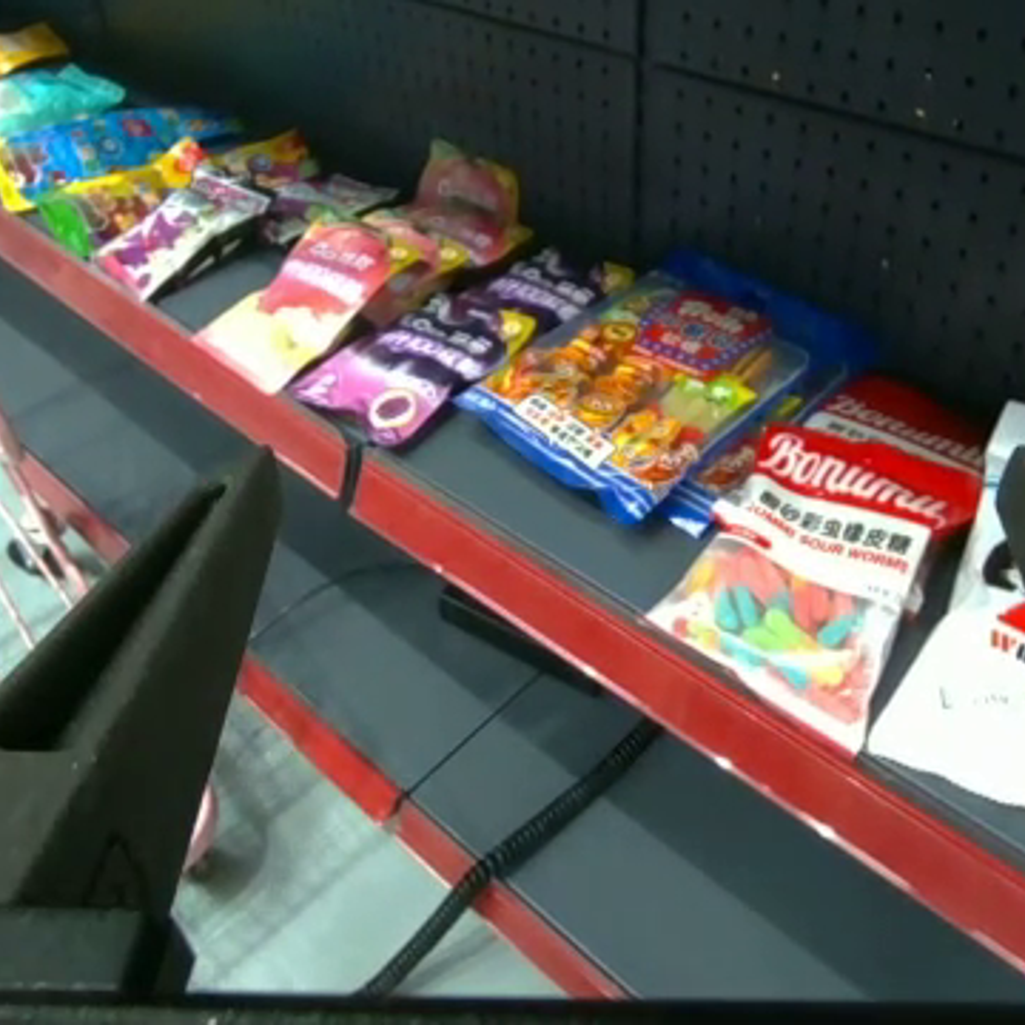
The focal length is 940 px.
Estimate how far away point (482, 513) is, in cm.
55.7
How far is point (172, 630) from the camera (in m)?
0.093
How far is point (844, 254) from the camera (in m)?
0.622
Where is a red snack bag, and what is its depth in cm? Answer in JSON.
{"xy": [784, 602], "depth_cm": 47.4}
